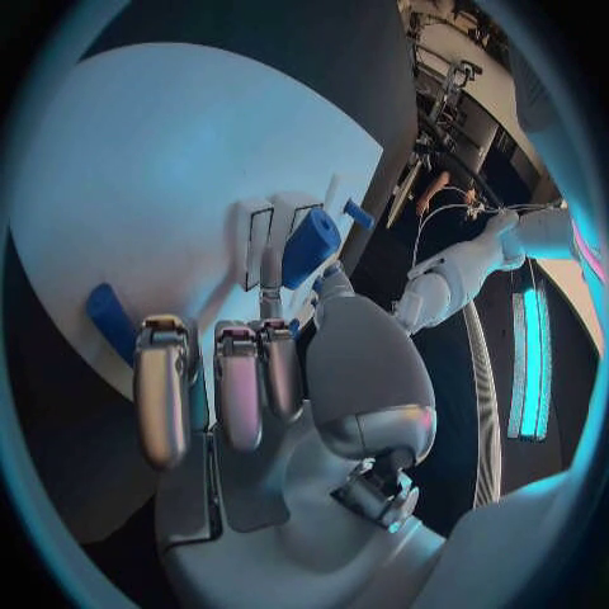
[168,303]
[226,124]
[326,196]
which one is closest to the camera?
[226,124]

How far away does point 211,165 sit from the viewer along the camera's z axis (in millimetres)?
68

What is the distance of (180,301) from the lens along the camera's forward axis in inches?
3.76

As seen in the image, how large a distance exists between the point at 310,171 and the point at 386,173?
1.077ft

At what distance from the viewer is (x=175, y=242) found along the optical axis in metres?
0.074

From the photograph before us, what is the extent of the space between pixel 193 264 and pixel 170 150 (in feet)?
0.180

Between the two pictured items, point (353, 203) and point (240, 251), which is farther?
point (353, 203)

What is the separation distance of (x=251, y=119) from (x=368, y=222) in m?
0.184

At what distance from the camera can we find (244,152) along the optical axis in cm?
7.8

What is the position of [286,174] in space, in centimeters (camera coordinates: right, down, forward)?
(-1.0, -7.7, 11.2)

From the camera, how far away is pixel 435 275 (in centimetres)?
28.3

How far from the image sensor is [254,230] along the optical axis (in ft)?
0.336

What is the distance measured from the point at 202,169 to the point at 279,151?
2.11 inches

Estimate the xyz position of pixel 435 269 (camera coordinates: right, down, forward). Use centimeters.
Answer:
(29.4, -6.0, 29.7)

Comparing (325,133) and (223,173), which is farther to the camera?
(325,133)

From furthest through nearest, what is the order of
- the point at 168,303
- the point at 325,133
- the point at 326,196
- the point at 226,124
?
the point at 326,196 → the point at 325,133 → the point at 168,303 → the point at 226,124

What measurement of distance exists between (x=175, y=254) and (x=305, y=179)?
0.111 metres

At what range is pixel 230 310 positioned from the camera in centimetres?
14.7

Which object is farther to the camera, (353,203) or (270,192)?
(353,203)

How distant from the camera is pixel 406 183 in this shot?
1.230 m

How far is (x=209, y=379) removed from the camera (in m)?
0.177

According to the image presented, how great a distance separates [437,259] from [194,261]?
41.9 centimetres

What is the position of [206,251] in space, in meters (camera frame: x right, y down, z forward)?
(-0.058, -0.026, 0.095)
